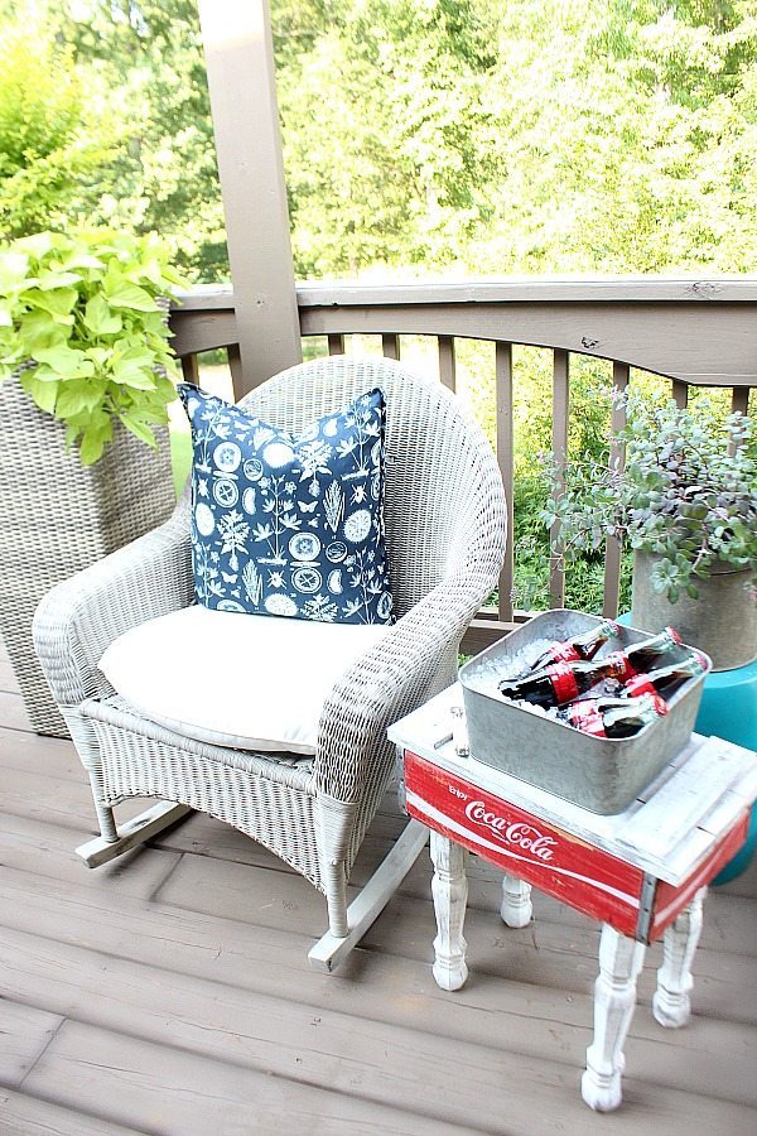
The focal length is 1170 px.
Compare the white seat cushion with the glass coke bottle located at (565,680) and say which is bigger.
The white seat cushion
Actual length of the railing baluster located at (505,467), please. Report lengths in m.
0.66 m
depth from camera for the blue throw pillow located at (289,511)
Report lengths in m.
2.24 m
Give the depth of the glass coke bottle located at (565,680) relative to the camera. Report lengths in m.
1.77 m
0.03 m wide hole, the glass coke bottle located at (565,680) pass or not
No
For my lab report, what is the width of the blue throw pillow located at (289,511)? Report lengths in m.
0.42 m
